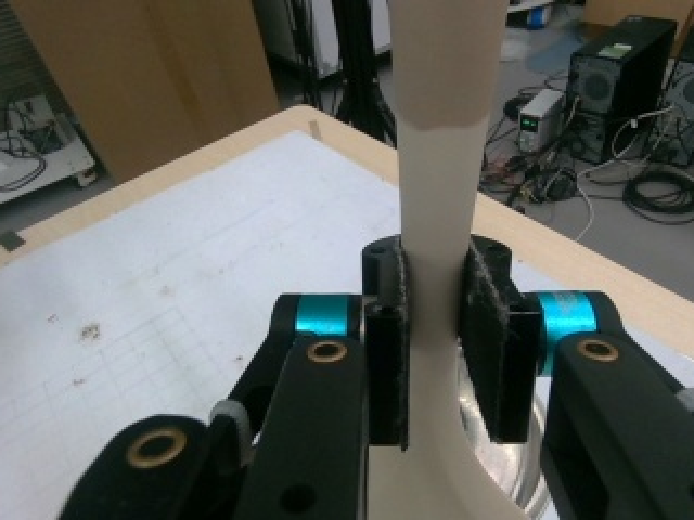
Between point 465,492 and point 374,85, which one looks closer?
point 465,492

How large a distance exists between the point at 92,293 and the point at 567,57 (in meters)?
2.344

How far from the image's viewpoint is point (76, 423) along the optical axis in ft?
1.247

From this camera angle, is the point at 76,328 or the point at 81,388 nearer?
the point at 81,388

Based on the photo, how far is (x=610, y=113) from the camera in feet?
4.617

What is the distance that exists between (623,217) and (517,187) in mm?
336

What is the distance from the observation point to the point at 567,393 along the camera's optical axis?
0.063 metres

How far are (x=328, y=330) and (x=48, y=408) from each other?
15.98 inches

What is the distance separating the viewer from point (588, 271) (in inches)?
15.85

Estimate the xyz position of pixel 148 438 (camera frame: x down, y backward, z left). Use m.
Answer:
(0.021, -0.058, 0.023)

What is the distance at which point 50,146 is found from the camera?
203.6 cm

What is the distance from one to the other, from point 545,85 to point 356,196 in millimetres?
1811

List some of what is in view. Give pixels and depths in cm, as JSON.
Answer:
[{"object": "spatula", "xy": [432, 204], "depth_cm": 8.8}]

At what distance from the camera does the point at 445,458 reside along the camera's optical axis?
10.2 cm

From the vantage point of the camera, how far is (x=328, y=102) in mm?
2001

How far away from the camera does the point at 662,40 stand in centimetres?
139.9

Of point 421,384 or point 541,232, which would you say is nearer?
point 421,384

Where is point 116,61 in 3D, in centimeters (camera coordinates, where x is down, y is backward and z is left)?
(-68.8, -169.0, 79.5)
